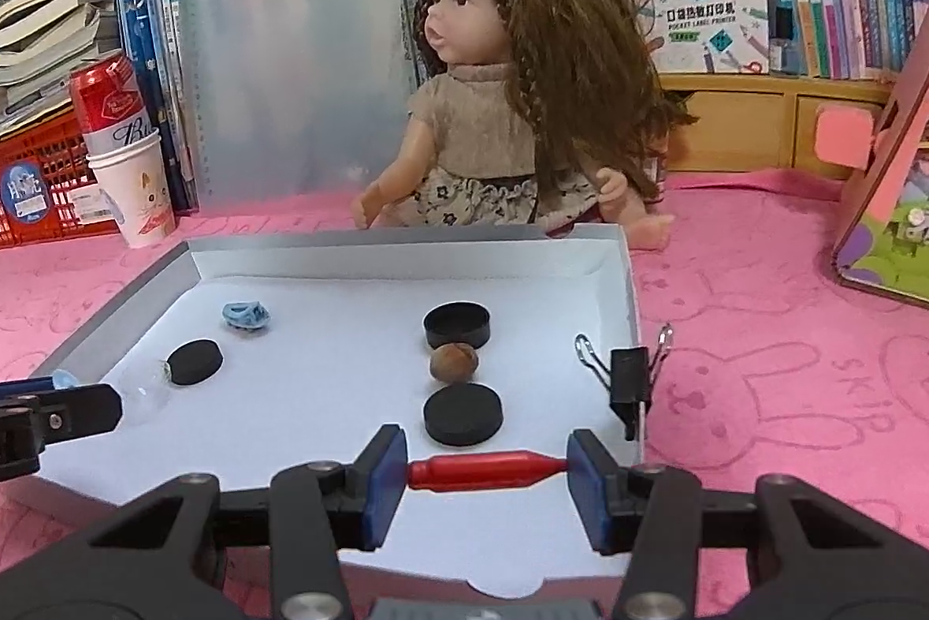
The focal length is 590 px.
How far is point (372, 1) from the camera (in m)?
0.44
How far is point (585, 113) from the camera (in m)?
0.35
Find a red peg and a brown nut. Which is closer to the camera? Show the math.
Red peg: at (485, 471), depth ≈ 14.0 cm
Brown nut: at (455, 364), depth ≈ 26.3 cm
Comparison: 14.0 < 26.3
Closer: red peg
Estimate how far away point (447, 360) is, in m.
0.26
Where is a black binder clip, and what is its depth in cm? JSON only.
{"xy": [630, 379], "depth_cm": 21.3}
